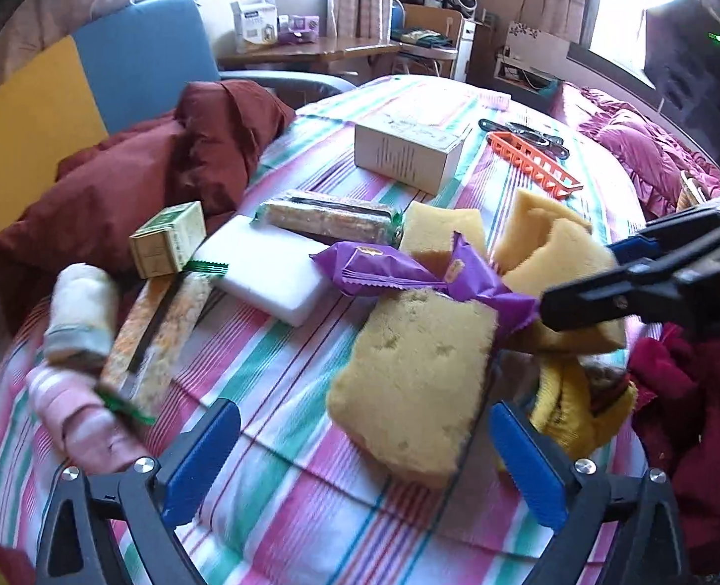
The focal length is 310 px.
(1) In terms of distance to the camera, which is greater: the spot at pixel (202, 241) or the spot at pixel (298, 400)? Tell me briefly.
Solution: The spot at pixel (202, 241), it's more distant.
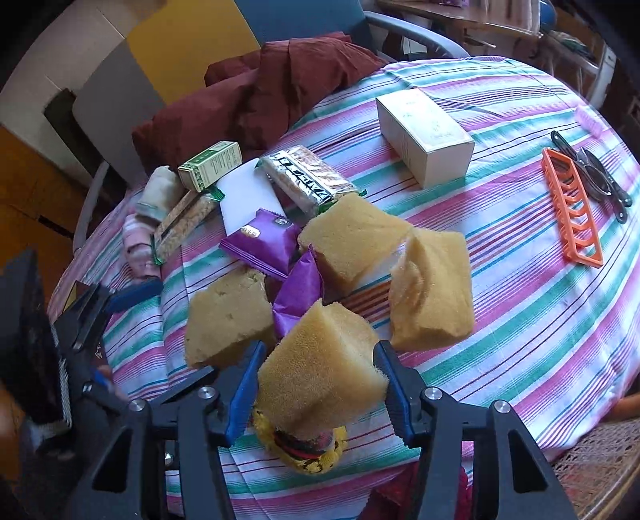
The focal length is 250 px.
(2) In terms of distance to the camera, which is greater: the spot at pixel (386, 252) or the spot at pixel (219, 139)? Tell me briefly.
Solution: The spot at pixel (219, 139), it's more distant.
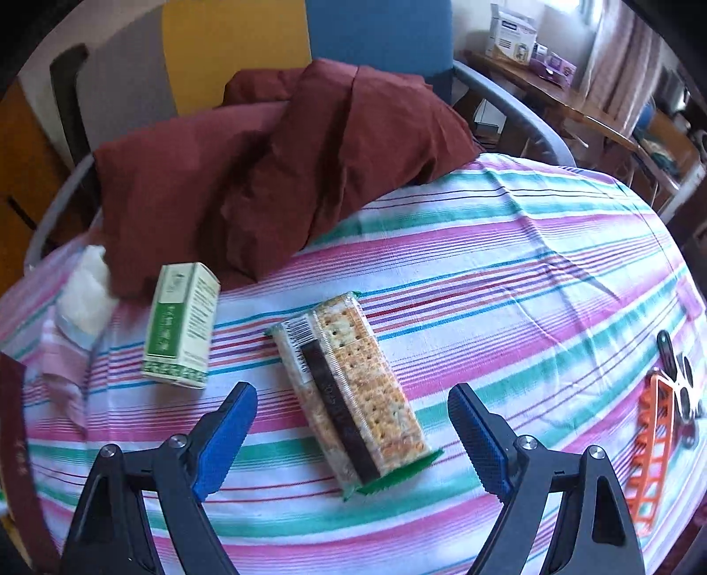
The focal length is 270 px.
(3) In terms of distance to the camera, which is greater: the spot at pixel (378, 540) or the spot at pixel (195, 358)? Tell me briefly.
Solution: The spot at pixel (195, 358), it's more distant.
